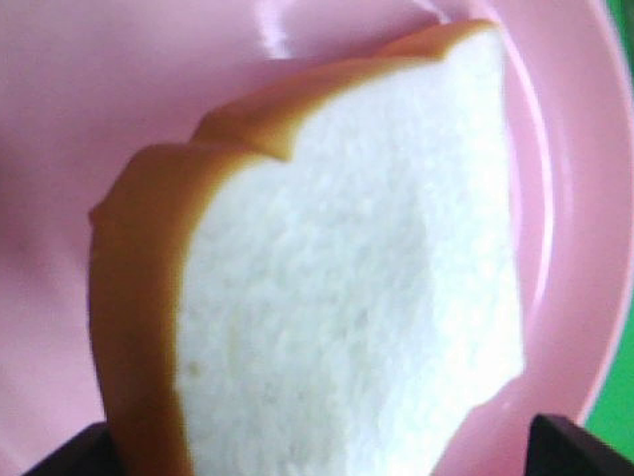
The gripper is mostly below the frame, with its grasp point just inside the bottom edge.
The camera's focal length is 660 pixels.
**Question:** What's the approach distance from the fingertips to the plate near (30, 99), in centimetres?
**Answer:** 4.2 cm

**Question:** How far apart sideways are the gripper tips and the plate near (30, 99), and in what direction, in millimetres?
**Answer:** left 61 mm

